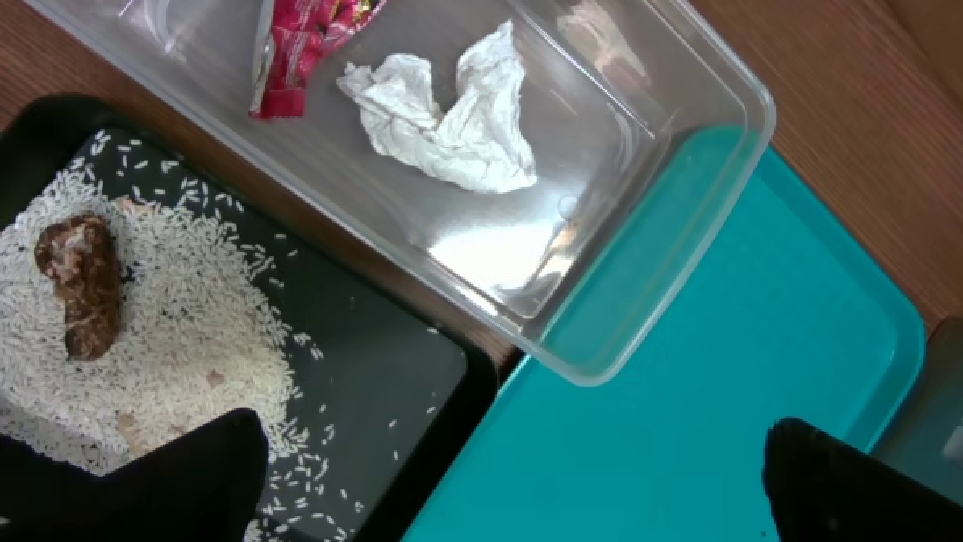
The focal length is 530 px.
**hmm, the black tray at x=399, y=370... left of my hand or right? Tell me briefly.**
Left!

**How far should the end effector advance along its axis to be level with the black tray in cm? Tell me briefly.**
The black tray is 19.2 cm ahead.

